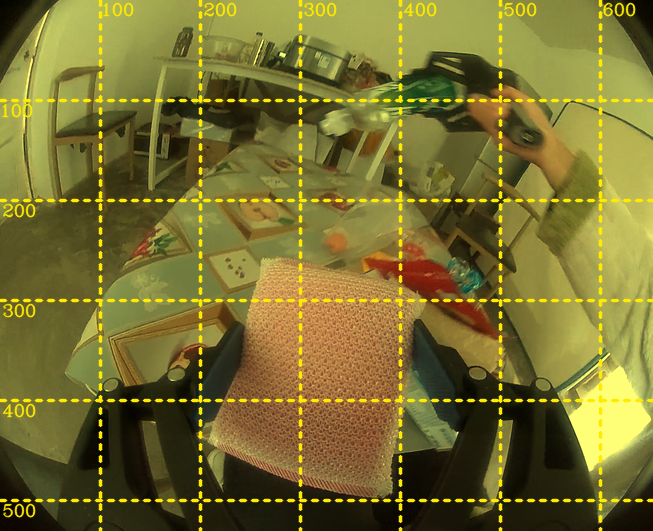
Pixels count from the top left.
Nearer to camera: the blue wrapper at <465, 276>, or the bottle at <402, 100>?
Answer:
The bottle is nearer the lens.
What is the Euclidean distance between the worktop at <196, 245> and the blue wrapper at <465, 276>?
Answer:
About 0.459 meters apart.
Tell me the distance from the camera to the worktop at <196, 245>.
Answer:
Around 0.287 meters.
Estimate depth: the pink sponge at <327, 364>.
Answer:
Around 0.095 meters.
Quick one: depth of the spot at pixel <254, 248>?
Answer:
It's 0.330 meters away.
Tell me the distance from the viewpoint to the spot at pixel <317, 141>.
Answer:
Roughly 1.505 meters.
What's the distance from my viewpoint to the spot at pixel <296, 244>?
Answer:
Its depth is about 0.375 meters.
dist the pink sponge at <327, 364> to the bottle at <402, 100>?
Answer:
It comes to 0.352 meters.
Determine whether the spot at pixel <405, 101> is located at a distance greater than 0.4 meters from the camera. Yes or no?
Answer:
no
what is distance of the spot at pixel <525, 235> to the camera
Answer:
Roughly 1.427 meters from the viewpoint.
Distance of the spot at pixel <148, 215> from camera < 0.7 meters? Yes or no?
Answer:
no
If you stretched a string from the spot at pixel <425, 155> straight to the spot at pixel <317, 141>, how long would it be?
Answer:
Just about 1.280 meters.
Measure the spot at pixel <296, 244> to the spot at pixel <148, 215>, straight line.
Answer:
Looks like 0.996 meters.
